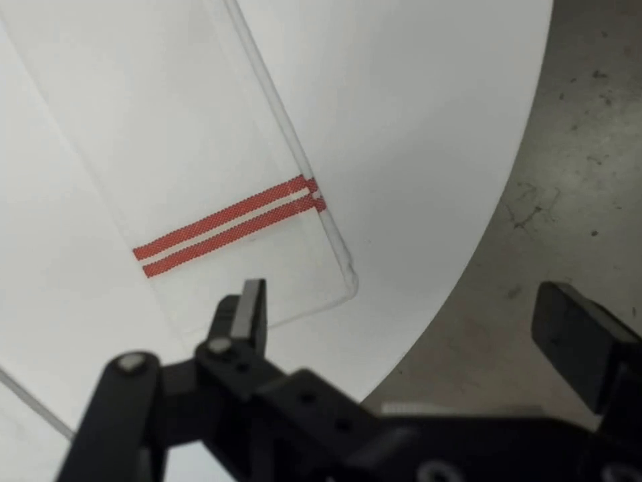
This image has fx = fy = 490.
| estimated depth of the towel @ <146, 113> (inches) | 13 |
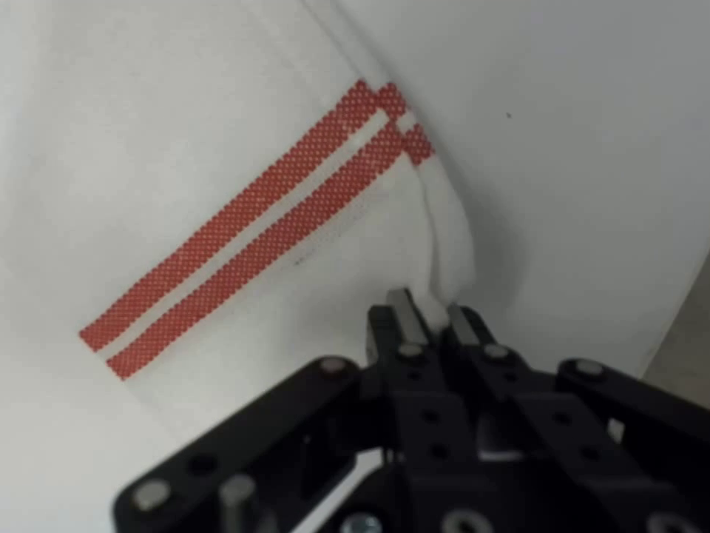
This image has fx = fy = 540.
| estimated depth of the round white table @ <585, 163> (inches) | 7 |
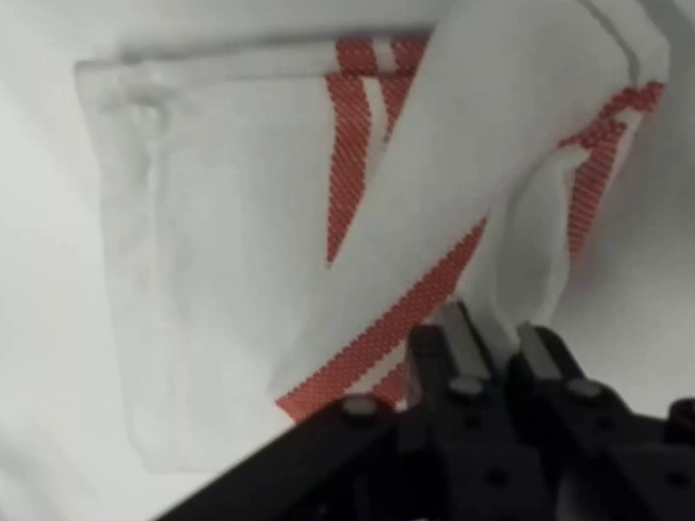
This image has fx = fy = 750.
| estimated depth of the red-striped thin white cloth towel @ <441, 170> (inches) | 8 |
